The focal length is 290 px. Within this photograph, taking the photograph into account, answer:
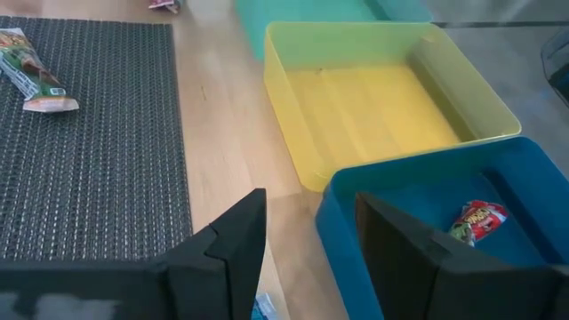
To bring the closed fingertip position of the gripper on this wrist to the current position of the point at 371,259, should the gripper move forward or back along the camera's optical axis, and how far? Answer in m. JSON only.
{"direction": "back", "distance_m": 0.018}

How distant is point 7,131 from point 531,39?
337.0cm

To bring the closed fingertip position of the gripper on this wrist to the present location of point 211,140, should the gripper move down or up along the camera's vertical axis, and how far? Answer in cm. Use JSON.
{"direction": "up", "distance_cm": 3.8}

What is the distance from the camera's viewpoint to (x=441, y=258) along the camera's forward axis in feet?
0.198

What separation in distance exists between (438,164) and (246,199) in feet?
0.844

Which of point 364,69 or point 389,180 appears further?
point 364,69

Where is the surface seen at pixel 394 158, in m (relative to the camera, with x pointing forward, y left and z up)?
(0.248, -0.094, 0.001)

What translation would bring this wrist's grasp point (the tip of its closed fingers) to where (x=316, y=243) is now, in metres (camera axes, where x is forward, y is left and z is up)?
(0.153, -0.017, -0.058)

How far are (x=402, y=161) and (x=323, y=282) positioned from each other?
126 millimetres

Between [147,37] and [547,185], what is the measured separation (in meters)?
0.480

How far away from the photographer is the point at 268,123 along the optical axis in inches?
12.72

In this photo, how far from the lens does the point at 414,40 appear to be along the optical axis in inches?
15.86

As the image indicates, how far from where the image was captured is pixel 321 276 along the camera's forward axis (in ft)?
0.812

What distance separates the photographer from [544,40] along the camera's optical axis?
2.490 m

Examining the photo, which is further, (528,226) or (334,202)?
(528,226)

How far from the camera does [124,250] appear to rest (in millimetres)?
221

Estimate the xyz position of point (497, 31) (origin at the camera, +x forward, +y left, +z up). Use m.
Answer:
(2.398, -1.777, 1.072)

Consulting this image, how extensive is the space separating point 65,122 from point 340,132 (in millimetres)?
280

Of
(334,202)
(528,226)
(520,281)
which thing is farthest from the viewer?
(528,226)

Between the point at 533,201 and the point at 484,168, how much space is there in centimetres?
5.8

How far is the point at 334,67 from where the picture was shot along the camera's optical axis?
1.292 feet

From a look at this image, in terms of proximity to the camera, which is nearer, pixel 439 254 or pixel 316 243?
pixel 439 254

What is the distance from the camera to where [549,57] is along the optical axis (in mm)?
2309

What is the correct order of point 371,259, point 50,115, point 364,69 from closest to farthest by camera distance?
point 371,259 < point 50,115 < point 364,69

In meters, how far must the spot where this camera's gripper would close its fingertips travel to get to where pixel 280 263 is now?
0.154

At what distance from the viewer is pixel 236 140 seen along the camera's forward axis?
0.985 ft

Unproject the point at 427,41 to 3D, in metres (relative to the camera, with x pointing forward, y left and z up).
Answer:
(0.403, -0.199, 0.166)
